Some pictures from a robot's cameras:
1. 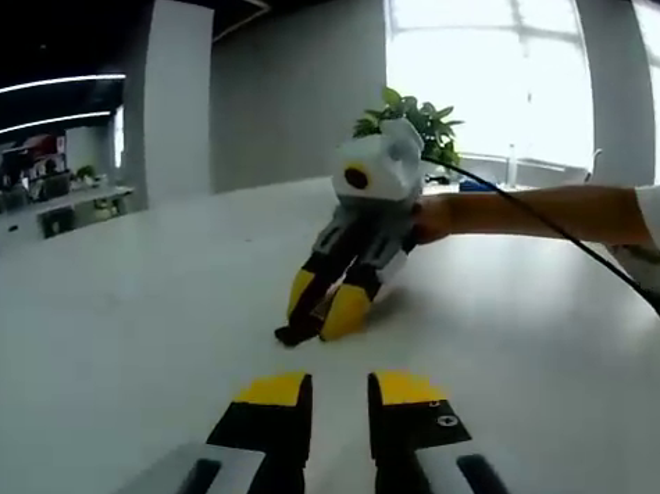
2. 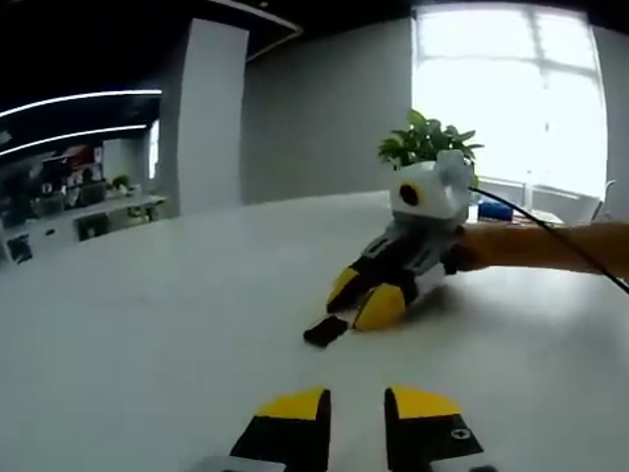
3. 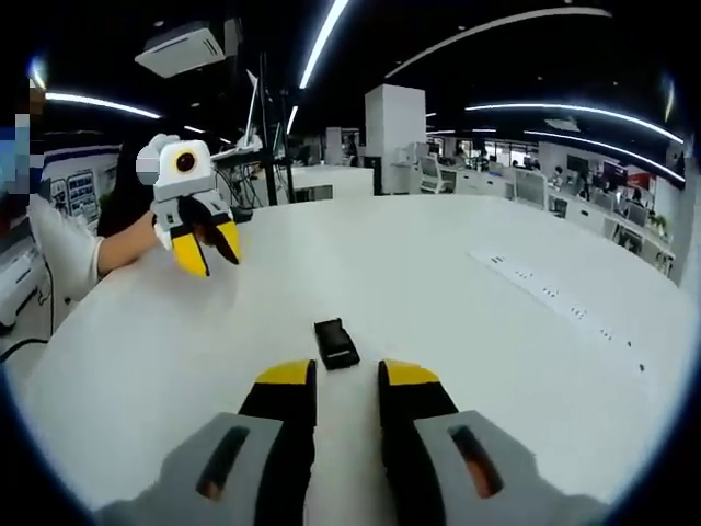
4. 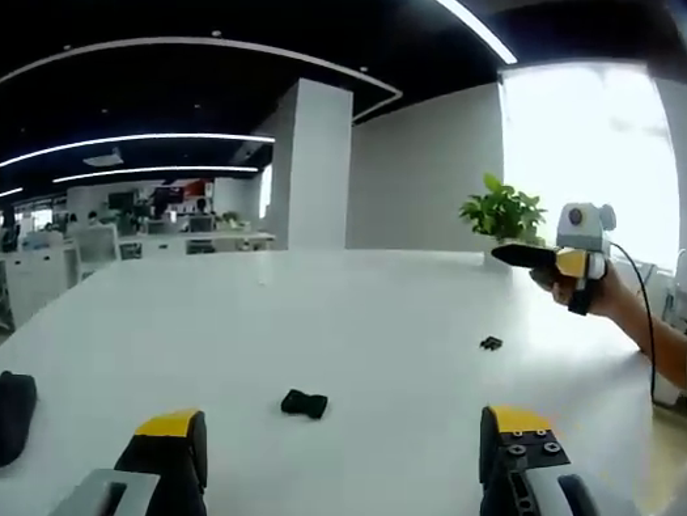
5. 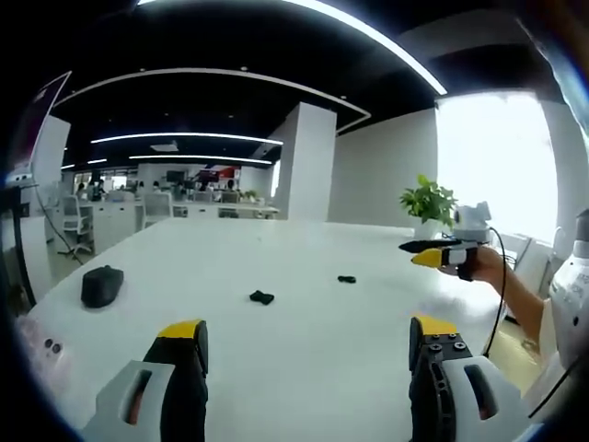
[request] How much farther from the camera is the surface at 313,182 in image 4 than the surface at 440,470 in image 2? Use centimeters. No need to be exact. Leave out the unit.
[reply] 352
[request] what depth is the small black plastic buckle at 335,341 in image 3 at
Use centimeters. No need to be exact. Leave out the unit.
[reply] 14
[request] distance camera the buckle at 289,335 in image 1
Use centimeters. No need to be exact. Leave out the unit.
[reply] 24
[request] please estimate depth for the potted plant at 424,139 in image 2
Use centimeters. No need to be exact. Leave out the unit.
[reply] 88
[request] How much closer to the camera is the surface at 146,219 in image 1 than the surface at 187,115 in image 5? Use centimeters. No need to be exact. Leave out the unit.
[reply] 261
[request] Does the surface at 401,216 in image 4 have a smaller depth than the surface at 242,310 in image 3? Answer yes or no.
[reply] no
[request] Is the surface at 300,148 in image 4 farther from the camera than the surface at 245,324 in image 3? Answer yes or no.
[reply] yes
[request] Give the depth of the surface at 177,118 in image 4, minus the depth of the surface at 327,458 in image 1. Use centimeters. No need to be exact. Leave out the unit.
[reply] 350
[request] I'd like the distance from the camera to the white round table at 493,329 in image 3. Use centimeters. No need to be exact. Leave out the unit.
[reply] 16
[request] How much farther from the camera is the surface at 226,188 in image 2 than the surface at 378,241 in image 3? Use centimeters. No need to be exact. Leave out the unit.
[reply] 312
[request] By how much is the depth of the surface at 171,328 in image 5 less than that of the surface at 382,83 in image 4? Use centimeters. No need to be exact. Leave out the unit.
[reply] 285
